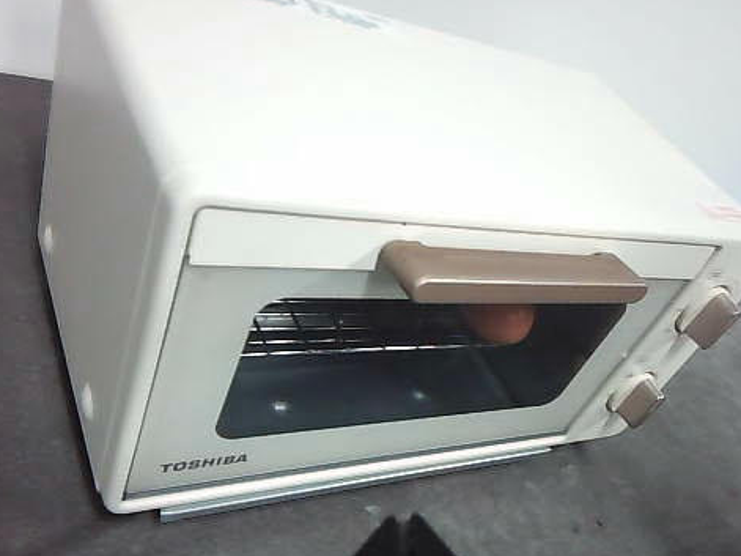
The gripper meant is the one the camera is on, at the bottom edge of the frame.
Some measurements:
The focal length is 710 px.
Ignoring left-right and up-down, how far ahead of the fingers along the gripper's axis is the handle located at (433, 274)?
15.6 centimeters
